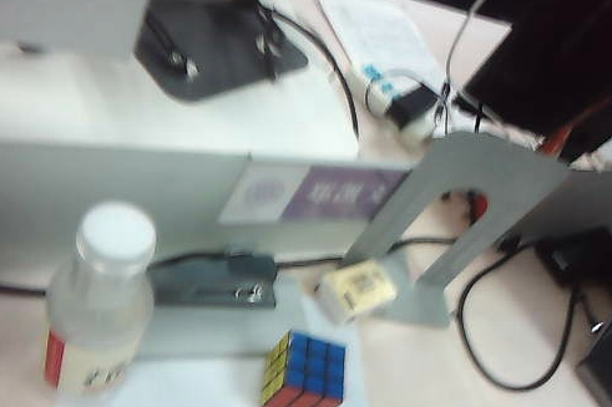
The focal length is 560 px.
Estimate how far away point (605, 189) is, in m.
0.795
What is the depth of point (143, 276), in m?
0.363
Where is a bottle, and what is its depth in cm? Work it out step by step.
Position in the image: (100, 296)
Edge pixels: (46, 295), (152, 299)
Size in pixels = √((152 − 46)² + (299 − 295)²) = 106 px
Actual size ≈ 6.7 cm
Distance from the camera = focal length × actual size ÷ size in pixels = 560 × 6.7 ÷ 106 = 35.4 cm
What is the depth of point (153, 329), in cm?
51.2
